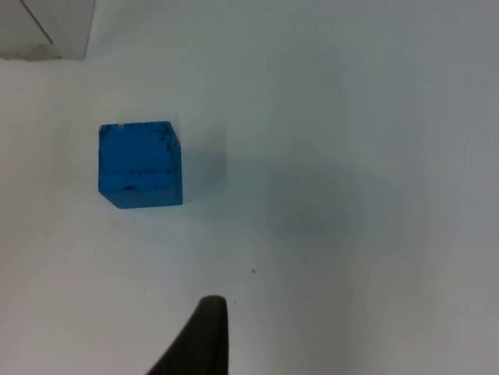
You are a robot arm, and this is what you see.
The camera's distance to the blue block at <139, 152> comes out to 12.9 inches.
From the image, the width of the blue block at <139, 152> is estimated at 2.4 inches.
